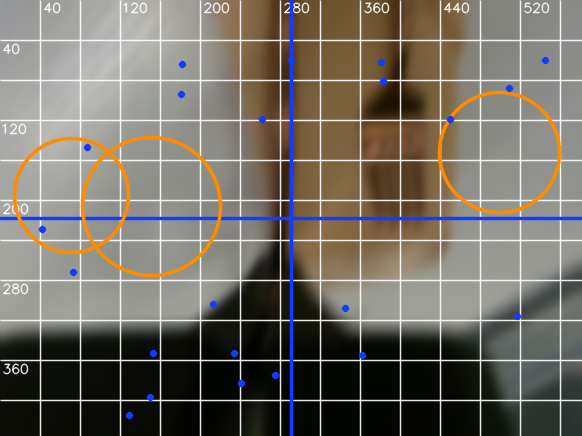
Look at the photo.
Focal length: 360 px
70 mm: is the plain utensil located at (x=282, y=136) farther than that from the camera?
Yes
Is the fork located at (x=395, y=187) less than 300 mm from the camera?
Yes
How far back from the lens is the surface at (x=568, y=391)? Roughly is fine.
328 mm
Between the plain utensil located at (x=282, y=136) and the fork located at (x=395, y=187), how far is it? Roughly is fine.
54 mm
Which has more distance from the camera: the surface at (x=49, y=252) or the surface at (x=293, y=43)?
The surface at (x=49, y=252)
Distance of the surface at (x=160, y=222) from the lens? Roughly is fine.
169 mm
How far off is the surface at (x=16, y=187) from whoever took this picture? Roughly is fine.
149 mm
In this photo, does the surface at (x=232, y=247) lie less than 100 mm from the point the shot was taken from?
No
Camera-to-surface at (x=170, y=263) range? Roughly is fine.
182 mm
